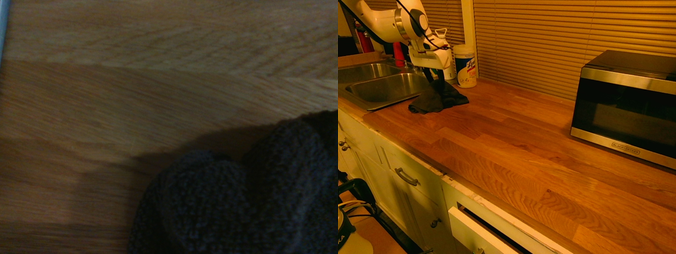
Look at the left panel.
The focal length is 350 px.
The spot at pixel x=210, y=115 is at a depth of 234 mm.
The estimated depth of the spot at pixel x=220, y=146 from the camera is 231 mm.
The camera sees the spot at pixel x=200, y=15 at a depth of 246 mm.
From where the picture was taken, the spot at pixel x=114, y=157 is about 228 mm away.
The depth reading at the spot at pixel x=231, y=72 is 239 mm.
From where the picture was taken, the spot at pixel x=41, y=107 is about 232 mm away.
